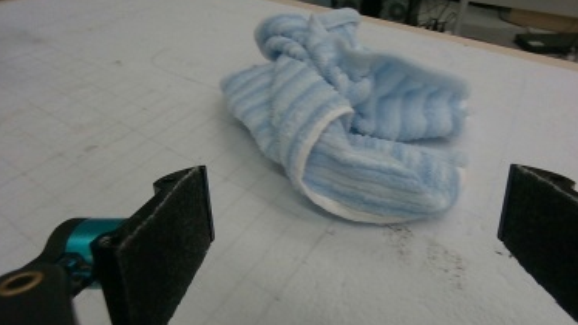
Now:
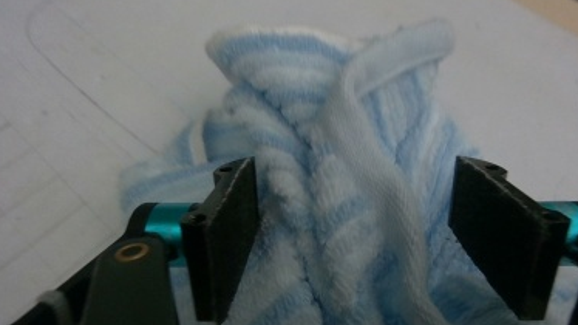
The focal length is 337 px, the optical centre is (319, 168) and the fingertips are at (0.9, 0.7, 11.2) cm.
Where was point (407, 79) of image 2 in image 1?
[341, 29]
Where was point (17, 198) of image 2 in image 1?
[164, 111]
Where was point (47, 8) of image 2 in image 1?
[160, 54]
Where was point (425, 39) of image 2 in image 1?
[345, 13]
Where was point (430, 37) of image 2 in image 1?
[347, 12]
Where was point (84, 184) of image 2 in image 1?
[194, 104]
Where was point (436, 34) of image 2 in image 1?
[350, 12]
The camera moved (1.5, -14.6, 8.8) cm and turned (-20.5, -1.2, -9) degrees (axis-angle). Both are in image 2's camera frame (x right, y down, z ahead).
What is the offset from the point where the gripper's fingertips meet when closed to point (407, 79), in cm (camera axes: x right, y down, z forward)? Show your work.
Match in image 1: (341, 29)
Lens distortion: small
Without the rotation = (341, 29) rotated by (20.5, 1.2, 9) degrees = (393, -137)
Disparity in y = -137 - 79 = -216 px
Pixels from centre = -137 - 168 = -305 px
Depth = (focal length * move down - pixels from centre * move ahead) / disparity = (337 * (-14.6) - (-305) * 8.8) / (-216) = (-4920.2 - (-2684)) / (-216) = -2236.2 / (-216) = 10.4 cm
Right of the camera = (x - centre x) * depth / focal length = (407 - 319) * 10.4 / 337 = 2.7 cm
Down from the camera = (y - centre y) * depth / focal length = (79 - 168) * 10.4 / 337 = -2.7 cm
Offset = (right, down, depth) - fingertips = (2.7, -2.7, 10.4) - (0.9, 0.7, 11.2) = (1.8, -3.4, -0.8) cm
Would closing now pinch that exact spot? no
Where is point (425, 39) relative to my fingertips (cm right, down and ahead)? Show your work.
Match in image 1: (345, 13)
Lens distortion: small
Without the rotation = (345, 13) rotated by (20.5, 1.2, 9) degrees = (403, -162)
Disparity in y = -162 - 39 = -201 px
Pixels from centre = -162 - 168 = -330 px
Depth = (focal length * move down - pixels from centre * move ahead) / disparity = (337 * (-14.6) - (-330) * 8.8) / (-201) = (-4920.2 - (-2904)) / (-201) = -2016.2 / (-201) = 10.0 cm
Right of the camera = (x - centre x) * depth / focal length = (425 - 319) * 10.0 / 337 = 3.1 cm
Down from the camera = (y - centre y) * depth / focal length = (39 - 168) * 10.0 / 337 = -3.8 cm
Offset = (right, down, depth) - fingertips = (3.1, -3.8, 10.0) - (0.9, 0.7, 11.2) = (2.2, -4.5, -1.2) cm
Would closing now pinch that exact spot? no
